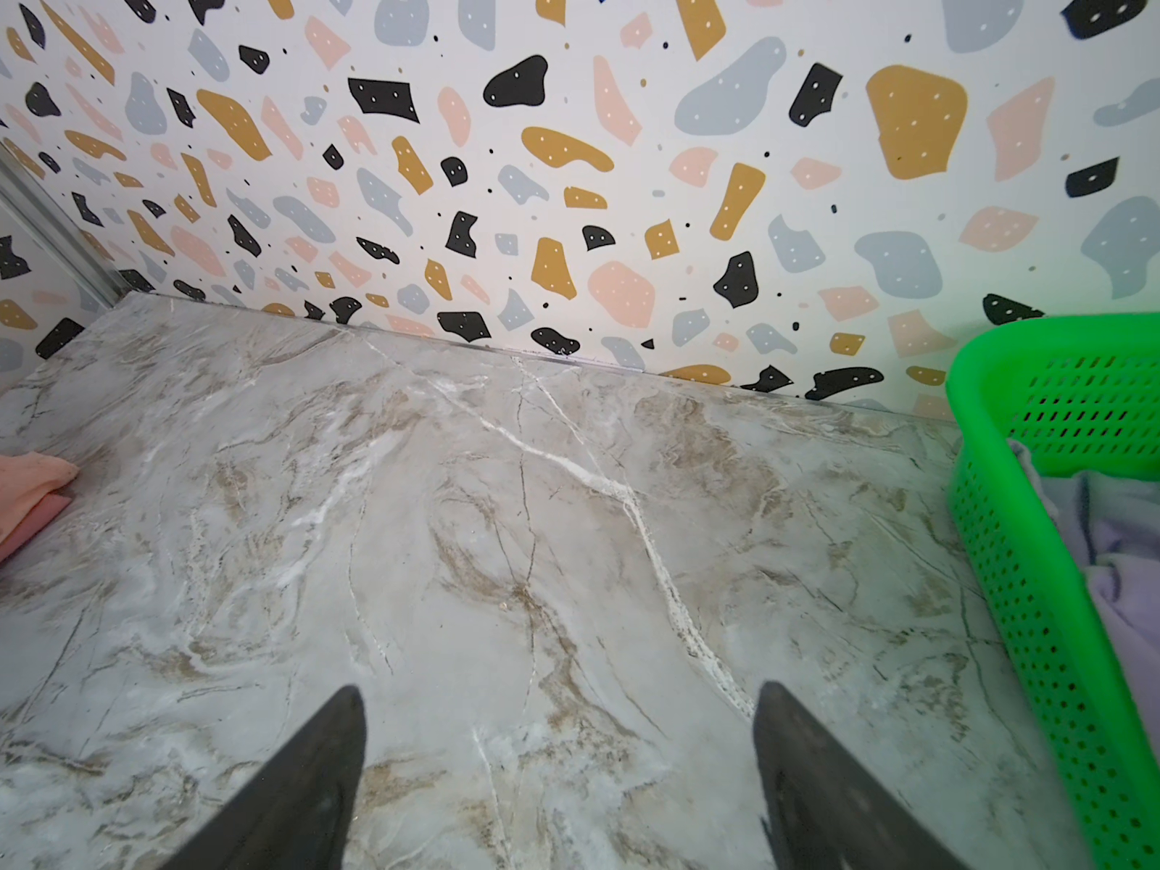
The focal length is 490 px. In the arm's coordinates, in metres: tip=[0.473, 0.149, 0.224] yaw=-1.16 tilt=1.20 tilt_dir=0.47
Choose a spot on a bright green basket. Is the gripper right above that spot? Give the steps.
Bright green basket: pixel (1124, 394)
Where the gripper would land: (609, 823)
Gap right in the image ≈ 0.316 m
Gap up in the image ≈ 0.178 m
Image right, in the arm's axes = (cos(yaw), sin(yaw)) = (cos(-1.16), sin(-1.16)) = (0.399, -0.917)
Image up, in the arm's axes = (-sin(yaw), cos(yaw)) = (0.917, 0.399)
Move = gap right × image right + gap up × image up = 0.316 × (0.399, -0.917) + 0.178 × (0.917, 0.399) = (0.289, -0.219) m
New position = tip + move = (0.473, 0.149) + (0.289, -0.219) = (0.762, -0.070) m
Distance to move = √(0.289² + (-0.219)²) = 0.363 m
Lined up (within 0.02 m)? 0.363 ≥ 0.02, so no
